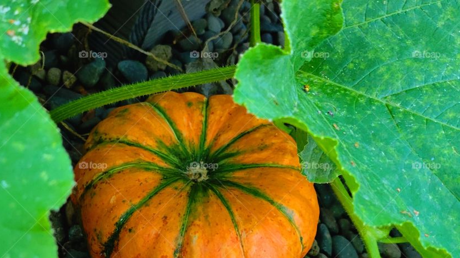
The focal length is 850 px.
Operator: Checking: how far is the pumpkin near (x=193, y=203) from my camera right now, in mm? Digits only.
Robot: 663
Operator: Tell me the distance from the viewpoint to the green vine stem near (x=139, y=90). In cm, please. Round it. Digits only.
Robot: 64
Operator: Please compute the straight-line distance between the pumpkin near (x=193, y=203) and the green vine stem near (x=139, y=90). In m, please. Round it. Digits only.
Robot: 0.10
